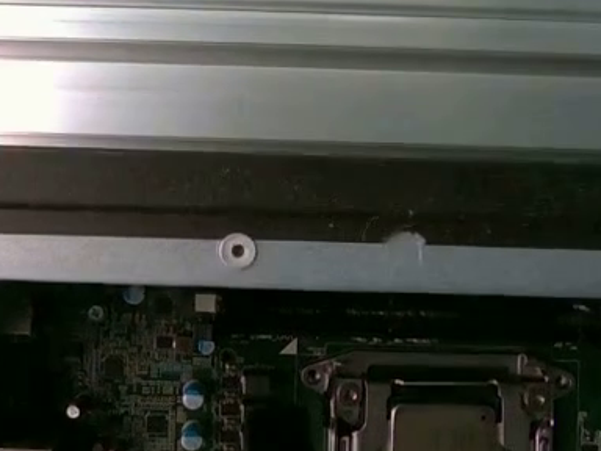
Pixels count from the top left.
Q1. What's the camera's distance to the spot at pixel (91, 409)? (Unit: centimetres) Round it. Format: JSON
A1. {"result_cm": 23}

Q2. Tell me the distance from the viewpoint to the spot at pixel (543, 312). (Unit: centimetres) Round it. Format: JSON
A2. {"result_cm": 25}

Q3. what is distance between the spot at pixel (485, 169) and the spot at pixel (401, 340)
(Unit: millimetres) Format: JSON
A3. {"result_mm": 163}

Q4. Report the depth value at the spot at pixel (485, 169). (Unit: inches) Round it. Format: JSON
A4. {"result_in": 3}

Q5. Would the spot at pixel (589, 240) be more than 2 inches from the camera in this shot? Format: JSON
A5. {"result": true}

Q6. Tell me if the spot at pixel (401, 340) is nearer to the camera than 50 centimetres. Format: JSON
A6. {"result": true}

